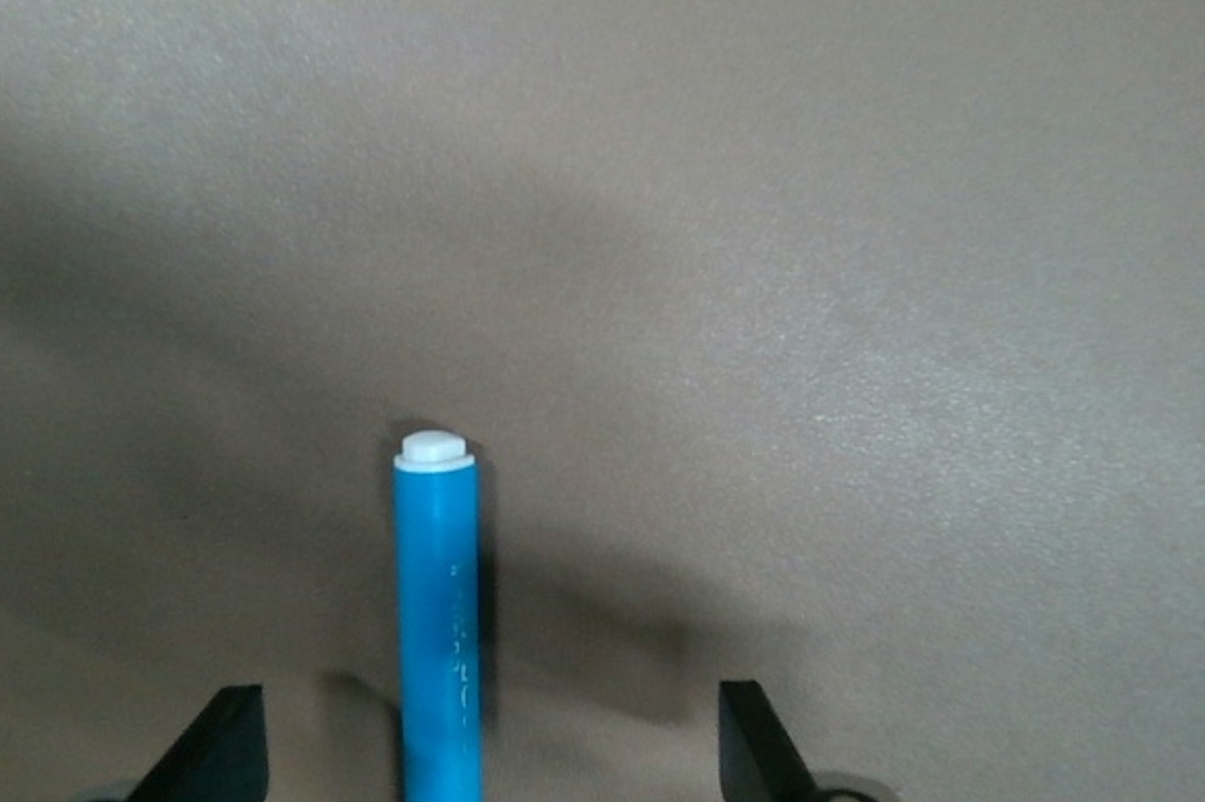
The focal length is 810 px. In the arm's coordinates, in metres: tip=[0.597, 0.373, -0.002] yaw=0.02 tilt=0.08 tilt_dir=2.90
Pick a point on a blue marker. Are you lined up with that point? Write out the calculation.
Blue marker: at (441, 657)
Spot straight below the gripper: (492, 701)
Error right in the image ≈ -0.006 m
Error up in the image ≈ 0.018 m
Image right, in the arm's axes = (cos(yaw), sin(yaw)) = (cos(0.02), sin(0.02)) = (1.000, 0.020)
Image up, in the arm's axes = (-sin(yaw), cos(yaw)) = (-0.020, 1.000)
Move = error right * image right + error up * image up = -0.006 * (1.000, 0.020) + 0.018 * (-0.020, 1.000) = (-0.006, 0.018) m
Target = tip + move = (0.597, 0.373) + (-0.006, 0.018) = (0.591, 0.391) m
Distance to move = sqrt((-0.006)^2 + 0.018^2) = 0.019 m
Lined up (within 0.02 m)? 0.019 < 0.02, so yes
